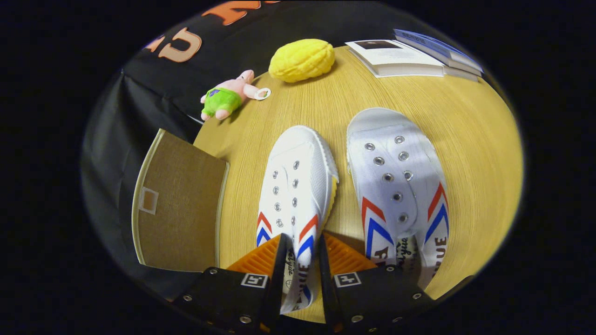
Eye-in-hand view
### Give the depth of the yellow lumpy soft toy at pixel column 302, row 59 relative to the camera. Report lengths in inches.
around 8.8 in

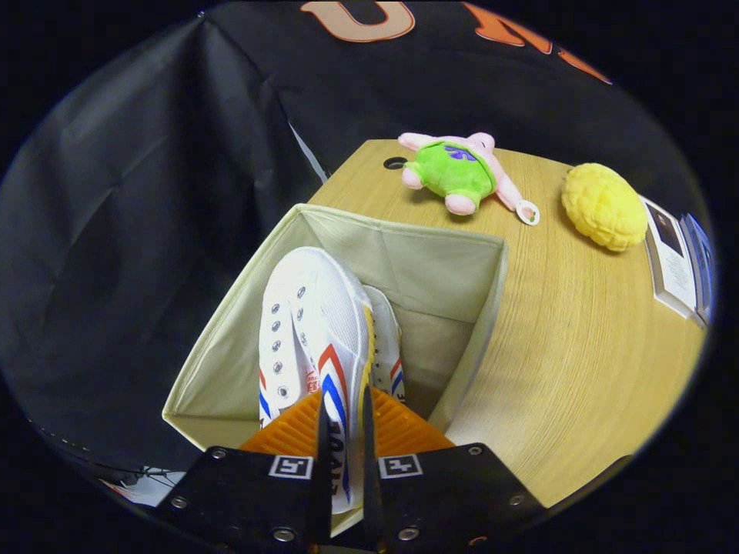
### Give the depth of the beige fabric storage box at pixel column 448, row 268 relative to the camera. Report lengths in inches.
around 8.6 in

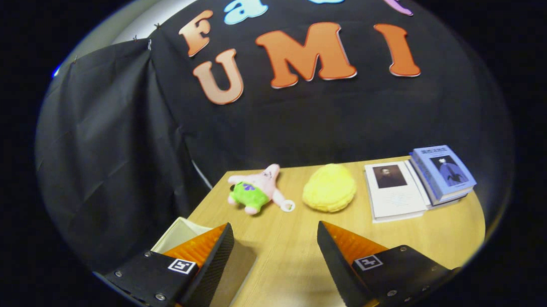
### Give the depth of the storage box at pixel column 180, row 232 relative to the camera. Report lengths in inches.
around 14.2 in

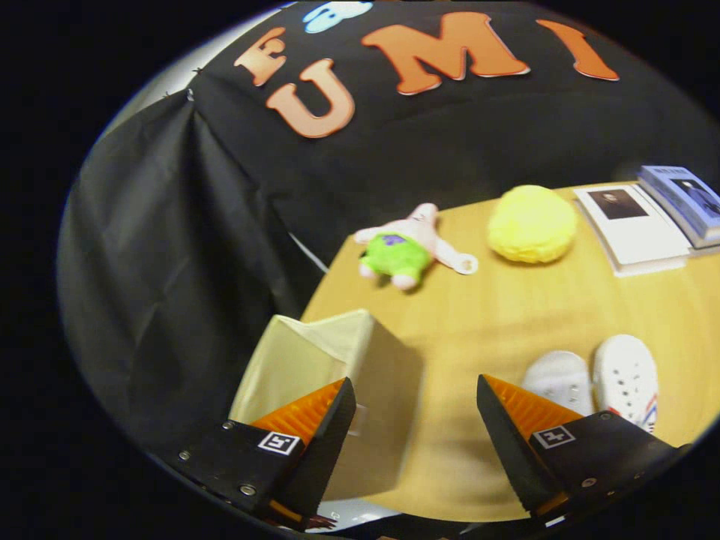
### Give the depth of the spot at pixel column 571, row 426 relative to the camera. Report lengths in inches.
around 1.8 in

